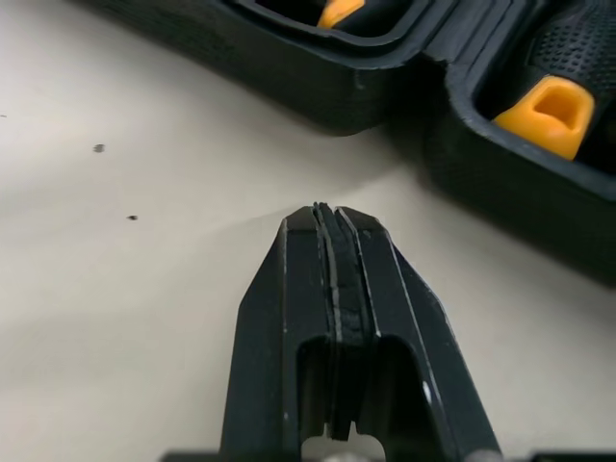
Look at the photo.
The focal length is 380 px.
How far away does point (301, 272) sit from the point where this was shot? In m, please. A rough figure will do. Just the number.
0.06
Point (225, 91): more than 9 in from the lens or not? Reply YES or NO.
NO.
